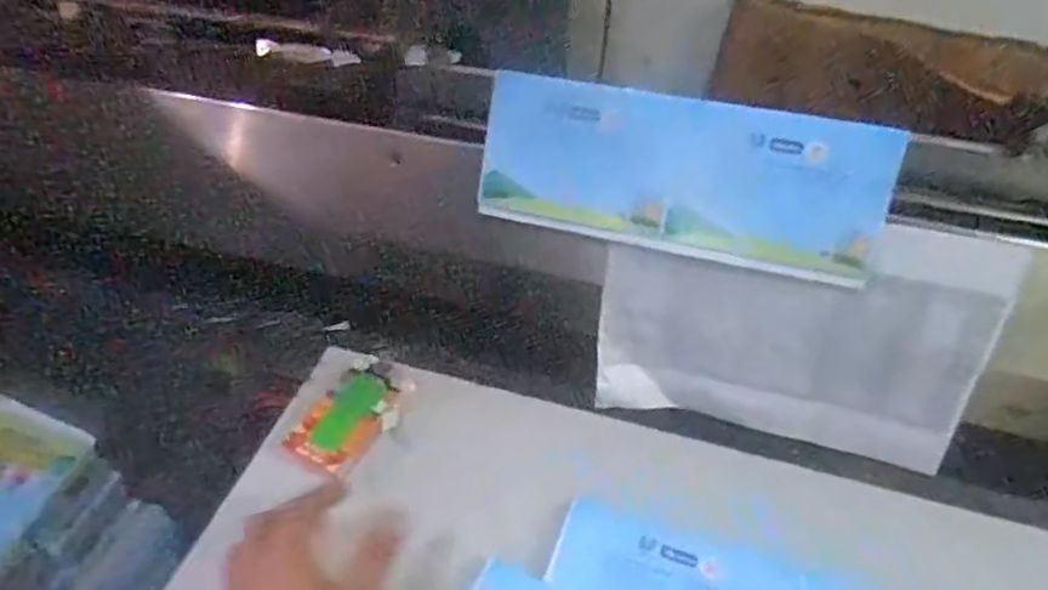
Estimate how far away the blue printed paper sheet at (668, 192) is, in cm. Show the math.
Endpoints: (485, 139), (886, 212)
True size ≈ 31.6 cm
Size in the image = √((886 - 485)² + (212 - 139)²) = 408 px
Focal length ≈ 700 px
Depth = focal length · true size / size in the image = 700 · 31.6 / 408 = 54.2 cm
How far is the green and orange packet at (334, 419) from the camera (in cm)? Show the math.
Endpoints: (297, 460), (391, 366)
True size ≈ 10.2 cm
Size in the image = √((391 - 297)² + (460 - 366)²) = 133 px
Depth = focal length · true size / size in the image = 700 · 10.2 / 133 = 53.7 cm
